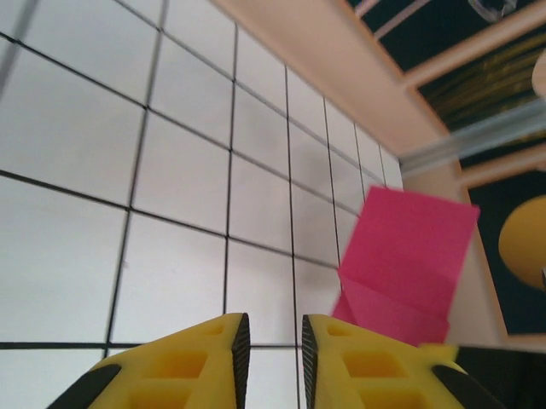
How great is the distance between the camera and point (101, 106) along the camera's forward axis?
0.892ft

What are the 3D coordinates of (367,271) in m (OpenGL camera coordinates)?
(0.085, -0.058, -0.299)

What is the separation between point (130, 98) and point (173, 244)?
0.441ft

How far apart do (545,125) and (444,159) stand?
19.1cm

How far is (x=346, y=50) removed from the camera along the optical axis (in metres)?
0.54

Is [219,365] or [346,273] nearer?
[219,365]

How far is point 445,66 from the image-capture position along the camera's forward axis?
0.57 m

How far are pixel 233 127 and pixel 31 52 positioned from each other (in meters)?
0.19

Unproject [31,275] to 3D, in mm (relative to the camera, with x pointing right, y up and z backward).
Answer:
(-148, -43, -205)

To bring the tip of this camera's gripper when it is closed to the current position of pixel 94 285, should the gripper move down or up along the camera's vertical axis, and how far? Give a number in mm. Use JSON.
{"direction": "down", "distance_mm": 20}

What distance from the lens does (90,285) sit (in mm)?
229

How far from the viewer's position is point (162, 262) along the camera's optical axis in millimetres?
272

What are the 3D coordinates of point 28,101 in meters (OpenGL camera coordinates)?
(-0.169, 0.073, -0.232)

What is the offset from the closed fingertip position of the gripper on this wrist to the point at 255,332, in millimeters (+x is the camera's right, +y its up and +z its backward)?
(-17, -87, -229)

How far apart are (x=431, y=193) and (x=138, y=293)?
72.0 cm

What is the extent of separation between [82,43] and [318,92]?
1.262ft

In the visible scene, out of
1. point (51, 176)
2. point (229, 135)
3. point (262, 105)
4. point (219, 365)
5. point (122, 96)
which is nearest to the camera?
point (219, 365)

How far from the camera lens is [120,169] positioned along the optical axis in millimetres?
269

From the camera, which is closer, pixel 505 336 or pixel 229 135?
pixel 229 135

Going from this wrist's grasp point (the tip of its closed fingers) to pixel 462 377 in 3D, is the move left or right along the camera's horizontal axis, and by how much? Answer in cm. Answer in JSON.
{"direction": "right", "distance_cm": 3.3}

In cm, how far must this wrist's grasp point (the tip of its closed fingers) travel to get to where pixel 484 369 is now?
18.9

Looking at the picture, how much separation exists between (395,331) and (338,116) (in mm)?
427

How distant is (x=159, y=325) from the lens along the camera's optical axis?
0.837 ft

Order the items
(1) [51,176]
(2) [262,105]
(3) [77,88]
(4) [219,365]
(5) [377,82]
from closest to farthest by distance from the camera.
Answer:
(4) [219,365] < (1) [51,176] < (3) [77,88] < (2) [262,105] < (5) [377,82]

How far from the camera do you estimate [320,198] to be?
1.576ft

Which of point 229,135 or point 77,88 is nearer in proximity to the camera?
point 77,88

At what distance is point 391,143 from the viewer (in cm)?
76.4
